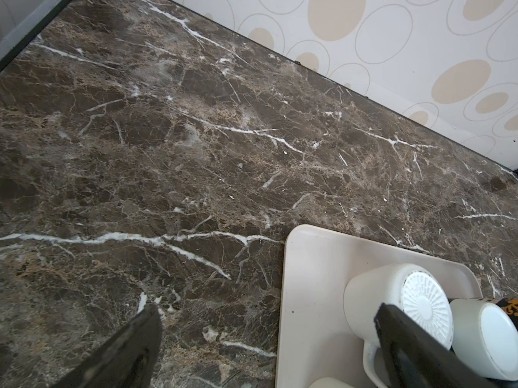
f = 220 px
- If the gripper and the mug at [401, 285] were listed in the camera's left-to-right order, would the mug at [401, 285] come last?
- yes
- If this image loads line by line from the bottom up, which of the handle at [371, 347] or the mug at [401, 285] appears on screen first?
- the handle
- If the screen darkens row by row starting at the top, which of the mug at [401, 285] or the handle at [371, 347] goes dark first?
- the mug
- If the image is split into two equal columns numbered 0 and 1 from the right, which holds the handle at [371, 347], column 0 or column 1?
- column 0
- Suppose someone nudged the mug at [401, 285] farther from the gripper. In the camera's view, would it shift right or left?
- right
